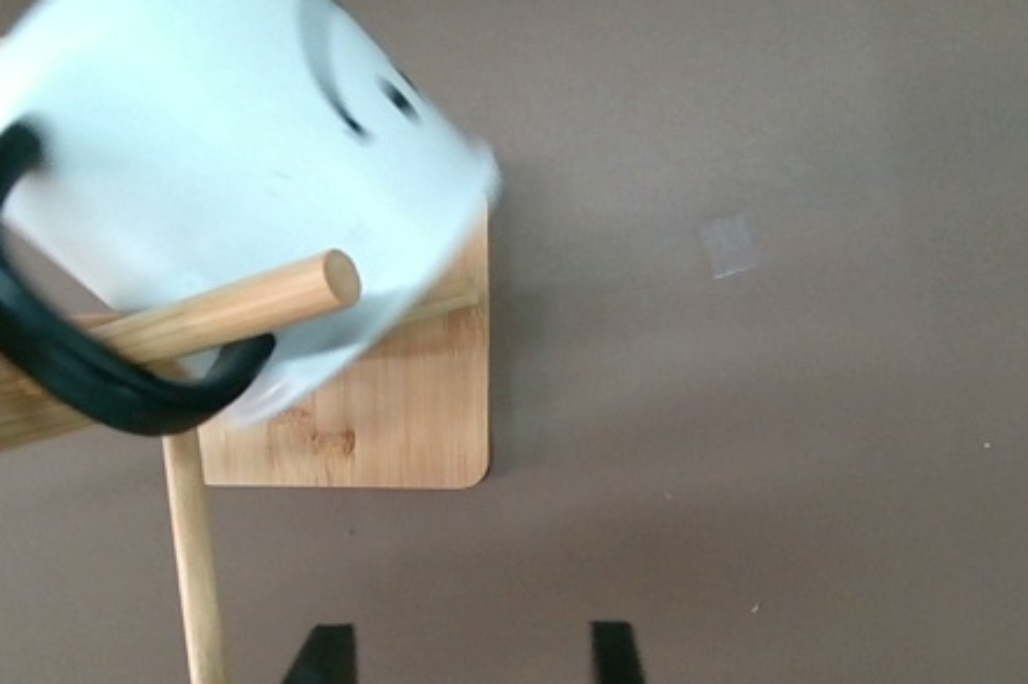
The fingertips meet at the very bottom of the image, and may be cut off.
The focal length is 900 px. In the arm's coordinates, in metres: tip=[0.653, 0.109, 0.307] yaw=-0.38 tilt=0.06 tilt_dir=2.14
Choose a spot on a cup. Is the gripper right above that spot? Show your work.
Cup: at (223, 140)
Where the gripper would land: (541, 420)
Gap right in the image ≈ -0.047 m
Gap up in the image ≈ 0.100 m
Image right, in the arm's axes = (cos(yaw), sin(yaw)) = (cos(-0.38), sin(-0.38)) = (0.929, -0.371)
Image up, in the arm's axes = (-sin(yaw), cos(yaw)) = (0.371, 0.929)
Move = gap right * image right + gap up * image up = -0.047 * (0.929, -0.371) + 0.100 * (0.371, 0.929) = (-0.007, 0.110) m
Goal = tip + move = (0.653, 0.109) + (-0.007, 0.110) = (0.646, 0.219) m
Length of the move = sqrt((-0.007)^2 + 0.110^2) = 0.110 m
Lined up (within 0.02 m)? 0.110 >= 0.02, so no
